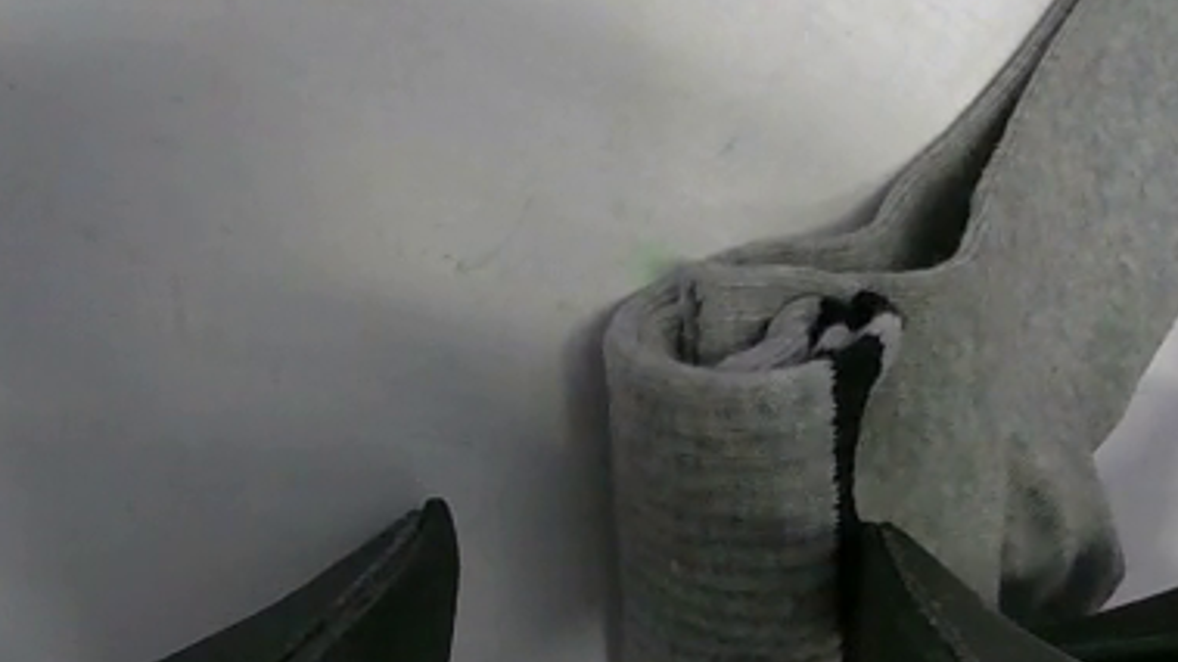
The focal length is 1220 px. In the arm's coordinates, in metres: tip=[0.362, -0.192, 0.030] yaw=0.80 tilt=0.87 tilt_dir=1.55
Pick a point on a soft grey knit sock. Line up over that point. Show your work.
Soft grey knit sock: at (924, 368)
Where the gripper would land: (626, 529)
Gap right in the image ≈ 0.047 m
Gap up in the image ≈ 0.013 m
Image right, in the arm's axes = (cos(yaw), sin(yaw)) = (cos(0.80), sin(0.80)) = (0.697, 0.717)
Image up, in the arm's axes = (-sin(yaw), cos(yaw)) = (-0.717, 0.697)
Move = gap right · image right + gap up · image up = 0.047 · (0.697, 0.717) + 0.013 · (-0.717, 0.697) = (0.023, 0.043) m
Goal = tip + move = (0.362, -0.192) + (0.023, 0.043) = (0.385, -0.149) m
Distance to move = √(0.023² + 0.043²) = 0.049 m
Lined up before moving (within 0.02 m)? 0.049 ≥ 0.02, so no
